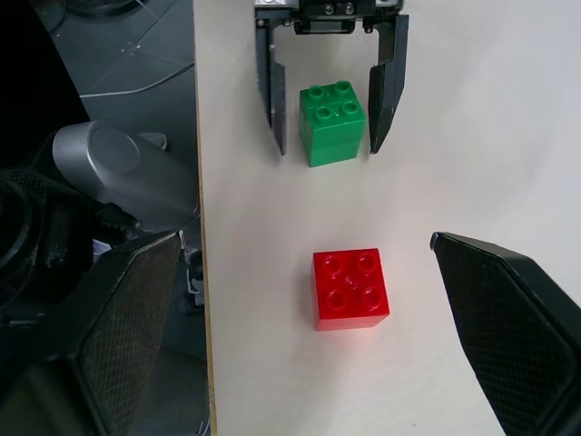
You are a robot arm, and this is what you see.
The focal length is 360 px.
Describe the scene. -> A pale tabletop holds a red studded brick and a green studded brick, with the green one between the fingers of a dark gripper at the top. Black gripper jaws reach in from the left and right edges of the view. Beyond the table's left edge is a dark area with a grey cylindrical object and some cables.
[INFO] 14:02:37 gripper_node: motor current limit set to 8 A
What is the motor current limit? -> The motor current limit is 8 A.
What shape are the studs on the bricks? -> Round
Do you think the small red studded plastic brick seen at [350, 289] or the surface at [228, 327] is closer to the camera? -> the small red studded plastic brick seen at [350, 289]
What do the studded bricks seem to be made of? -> Hard, shiny plastic
